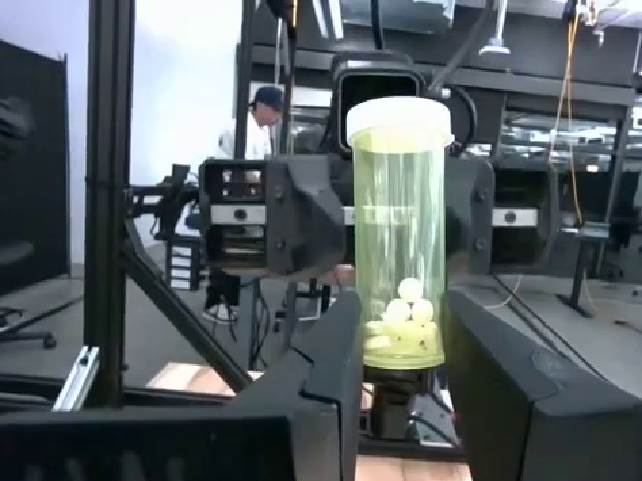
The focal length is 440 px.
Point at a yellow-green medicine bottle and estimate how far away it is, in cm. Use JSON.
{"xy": [397, 126], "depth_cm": 10.3}
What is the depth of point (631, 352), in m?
3.072
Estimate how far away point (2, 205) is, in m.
2.821
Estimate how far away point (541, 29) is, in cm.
413.3
